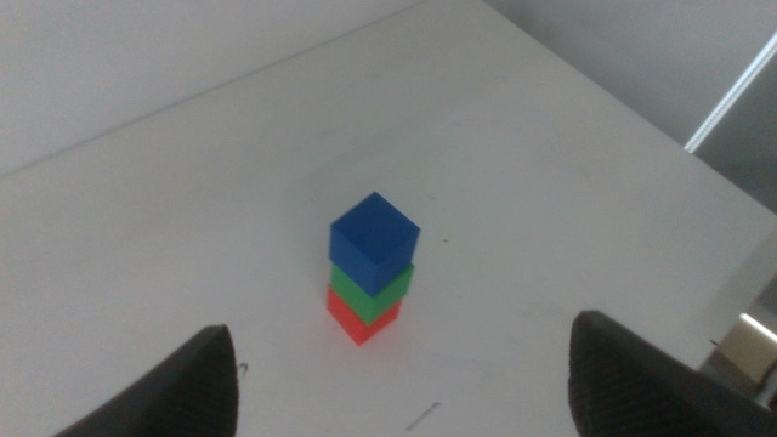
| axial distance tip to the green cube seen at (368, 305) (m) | 0.293 |
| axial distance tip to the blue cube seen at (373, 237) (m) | 0.282 |
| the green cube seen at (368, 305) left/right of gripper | left |
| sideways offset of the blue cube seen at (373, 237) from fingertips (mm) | 15 left |
